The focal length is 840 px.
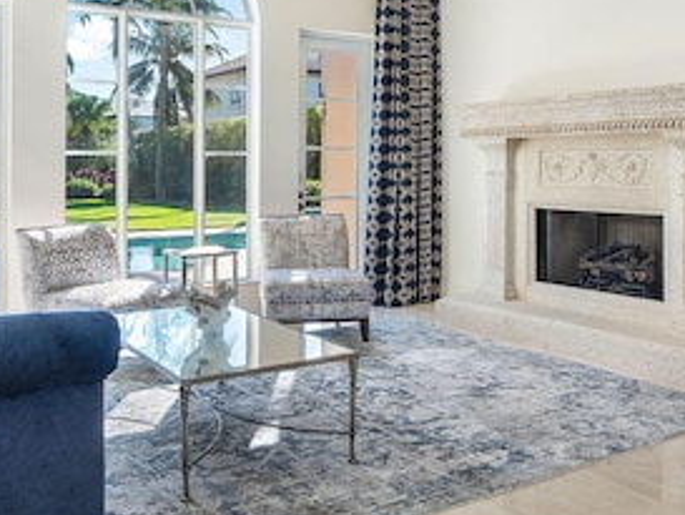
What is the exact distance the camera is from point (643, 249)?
5.27 metres

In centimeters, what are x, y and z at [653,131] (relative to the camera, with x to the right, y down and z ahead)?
(180, -73, 482)

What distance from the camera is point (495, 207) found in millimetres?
6009

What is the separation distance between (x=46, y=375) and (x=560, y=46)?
4.66 meters

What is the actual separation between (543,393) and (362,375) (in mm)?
950

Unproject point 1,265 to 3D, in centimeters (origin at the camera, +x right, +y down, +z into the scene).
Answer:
(-214, 4, 522)

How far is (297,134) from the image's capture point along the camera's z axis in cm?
630

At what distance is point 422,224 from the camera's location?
679 cm

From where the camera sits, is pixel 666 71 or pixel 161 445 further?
pixel 666 71

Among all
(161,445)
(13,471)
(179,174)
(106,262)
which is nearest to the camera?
(13,471)

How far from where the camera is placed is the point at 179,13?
5871 mm

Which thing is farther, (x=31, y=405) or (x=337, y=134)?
(x=337, y=134)

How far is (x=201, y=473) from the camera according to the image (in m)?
3.20

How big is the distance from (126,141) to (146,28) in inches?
32.2

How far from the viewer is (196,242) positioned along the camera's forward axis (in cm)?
613

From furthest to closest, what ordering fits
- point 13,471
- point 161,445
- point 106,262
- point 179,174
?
point 179,174
point 106,262
point 161,445
point 13,471

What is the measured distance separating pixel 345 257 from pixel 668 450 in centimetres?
278

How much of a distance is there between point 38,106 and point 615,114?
11.7ft

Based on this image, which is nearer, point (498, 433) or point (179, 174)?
point (498, 433)

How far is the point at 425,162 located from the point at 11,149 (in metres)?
3.18

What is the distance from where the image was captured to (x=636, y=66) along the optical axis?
5244 millimetres

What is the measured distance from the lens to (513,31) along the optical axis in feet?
20.1

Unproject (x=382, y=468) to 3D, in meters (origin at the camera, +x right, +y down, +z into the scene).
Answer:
(0.15, 0.79, 3.26)
